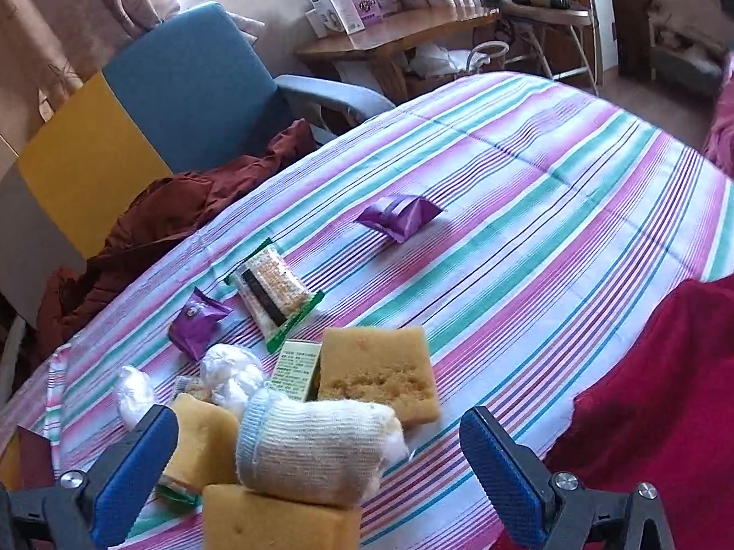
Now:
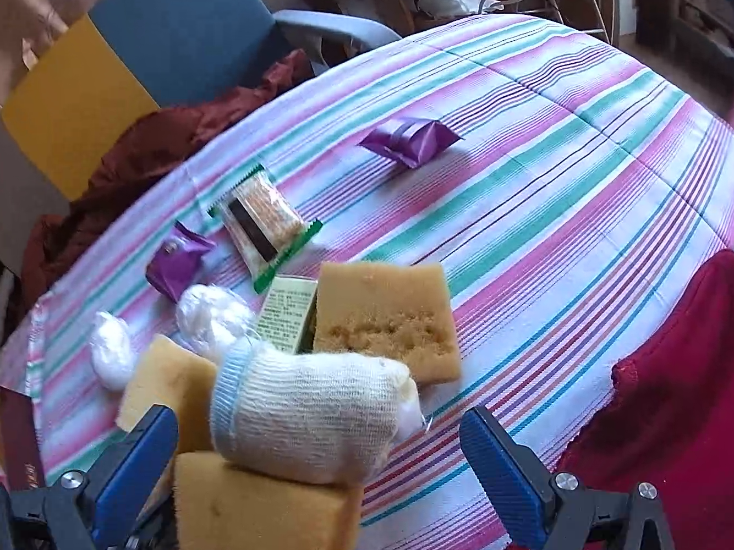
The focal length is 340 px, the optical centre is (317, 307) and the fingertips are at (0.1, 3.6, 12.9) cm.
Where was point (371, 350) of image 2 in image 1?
[365, 398]
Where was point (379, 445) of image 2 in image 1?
[370, 469]
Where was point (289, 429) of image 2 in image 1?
[300, 457]
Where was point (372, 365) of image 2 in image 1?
[364, 407]
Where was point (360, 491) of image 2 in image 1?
[357, 511]
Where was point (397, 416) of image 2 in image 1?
[384, 445]
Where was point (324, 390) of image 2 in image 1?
[327, 427]
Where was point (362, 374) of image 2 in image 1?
[356, 414]
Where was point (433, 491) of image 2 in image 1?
[421, 514]
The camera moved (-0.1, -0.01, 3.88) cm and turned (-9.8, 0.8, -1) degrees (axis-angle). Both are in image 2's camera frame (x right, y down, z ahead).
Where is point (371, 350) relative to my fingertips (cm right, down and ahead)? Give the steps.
Same point in image 1: (365, 398)
Lens distortion: small
With the camera's turn undone = (365, 398) rotated by (9.8, -0.8, 1) degrees = (358, 338)
Disparity in x = 358 - 371 = -13 px
Pixels from centre = 358 - 317 = 41 px
Depth = (focal length × move right - pixels from centre × move ahead) / disparity = (340 × (-0.1) - 41 × 3.88) / (-13) = (-34 - 159.08) / (-13) = -193.08 / (-13) = 14.9 cm
Right of the camera = (x - centre x) × depth / focal length = (371 - 317) × 14.9 / 340 = 2.4 cm
Down from the camera = (y - centre y) × depth / focal length = (350 - 307) × 14.9 / 340 = 1.9 cm
Offset = (right, down, depth) - fingertips = (2.4, 1.9, 14.9) - (0.1, 3.6, 12.9) = (2.3, -1.7, 2.0) cm
Would closing now pinch that exact spot? no
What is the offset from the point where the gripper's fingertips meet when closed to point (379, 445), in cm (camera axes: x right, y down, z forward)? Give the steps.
Same point in image 1: (370, 469)
Lens distortion: too large to triangulate
Depth ≈ 11.2 cm
Right of the camera ≈ 2.2 cm
Down from the camera ≈ 4.9 cm
Offset = (right, down, depth) - fingertips = (2.2, 4.9, 11.2) - (0.1, 3.6, 12.9) = (2.1, 1.3, -1.7) cm
Would closing now pinch that exact spot? maybe
